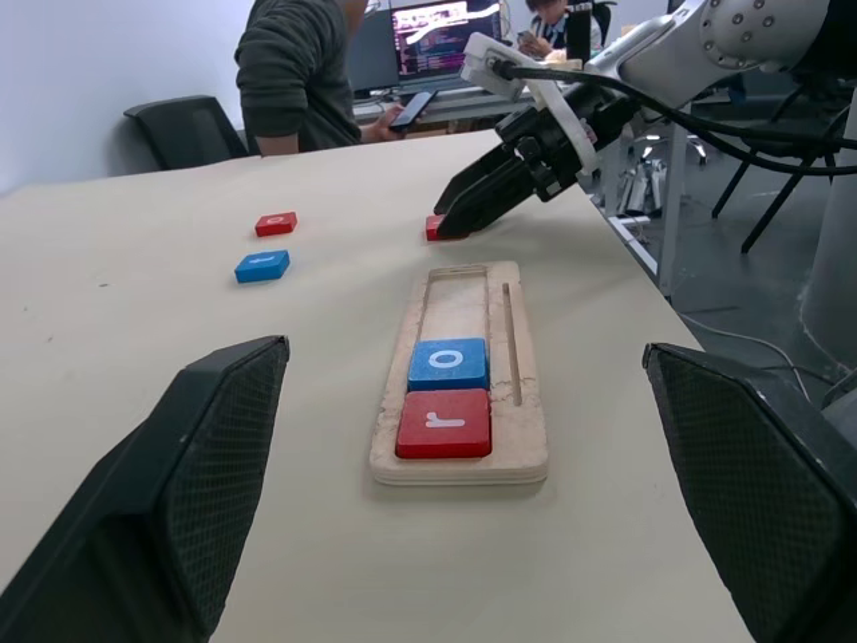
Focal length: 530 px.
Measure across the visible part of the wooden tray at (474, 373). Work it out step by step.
Physical size ~ 6.1 cm
Opposite edges: (390, 373), (536, 373)
Size in pixels = 536 - 390 = 146 px
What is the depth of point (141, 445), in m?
0.06
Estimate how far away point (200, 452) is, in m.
0.06
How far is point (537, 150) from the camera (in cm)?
33.2
